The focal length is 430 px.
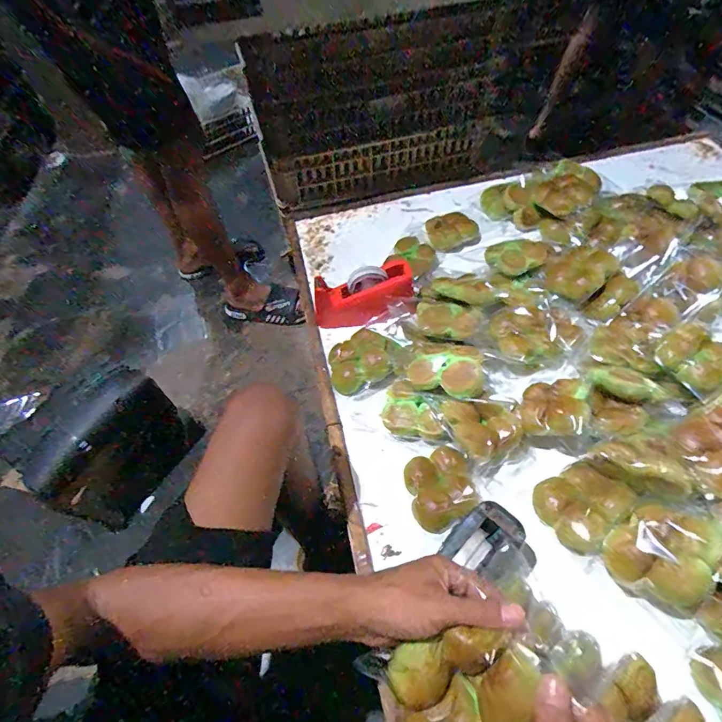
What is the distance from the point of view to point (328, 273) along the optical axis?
0.962 m

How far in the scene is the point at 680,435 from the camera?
596 mm

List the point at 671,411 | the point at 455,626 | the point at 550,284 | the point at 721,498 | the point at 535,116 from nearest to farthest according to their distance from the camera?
1. the point at 455,626
2. the point at 721,498
3. the point at 671,411
4. the point at 550,284
5. the point at 535,116

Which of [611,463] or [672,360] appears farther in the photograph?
[672,360]

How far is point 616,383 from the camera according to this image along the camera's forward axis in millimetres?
636

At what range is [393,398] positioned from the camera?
72.1 centimetres

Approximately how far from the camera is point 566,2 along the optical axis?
919mm

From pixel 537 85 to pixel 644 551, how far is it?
1.052 meters

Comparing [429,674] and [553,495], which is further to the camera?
[553,495]

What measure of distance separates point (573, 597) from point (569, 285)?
51.2cm

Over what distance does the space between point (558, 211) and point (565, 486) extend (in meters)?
0.587

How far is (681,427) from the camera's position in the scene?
600 millimetres

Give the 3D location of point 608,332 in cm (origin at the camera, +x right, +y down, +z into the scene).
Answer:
(42.8, -4.9, 73.9)

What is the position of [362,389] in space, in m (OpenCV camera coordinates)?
(0.003, 0.049, 0.752)

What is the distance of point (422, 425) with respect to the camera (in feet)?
2.229

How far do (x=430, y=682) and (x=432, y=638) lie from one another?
0.035 metres

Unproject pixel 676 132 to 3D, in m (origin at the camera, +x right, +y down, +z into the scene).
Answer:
(0.848, -0.614, 1.151)

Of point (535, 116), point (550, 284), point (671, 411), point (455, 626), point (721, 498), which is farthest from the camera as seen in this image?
point (535, 116)

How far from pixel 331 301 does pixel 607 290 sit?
0.511 m

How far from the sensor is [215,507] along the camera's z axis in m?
0.483

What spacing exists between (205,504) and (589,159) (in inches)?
48.73

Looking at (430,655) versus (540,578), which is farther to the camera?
(540,578)

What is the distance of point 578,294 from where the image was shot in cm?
78.2
